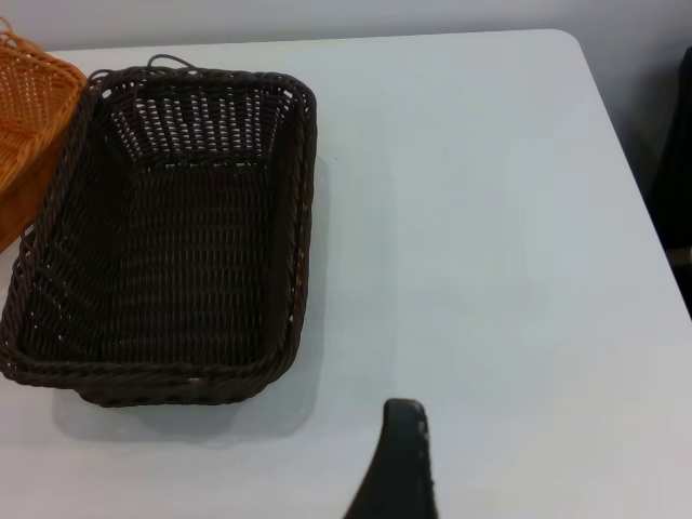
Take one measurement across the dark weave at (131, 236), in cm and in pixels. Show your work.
Physical span ≈ 19.4 cm
Endpoints: (34, 230), (308, 247)
Apparent span = √((308 - 34)² + (247 - 230)²) = 275 px
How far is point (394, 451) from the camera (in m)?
0.10
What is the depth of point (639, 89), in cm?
80.8
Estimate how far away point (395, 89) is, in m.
0.66
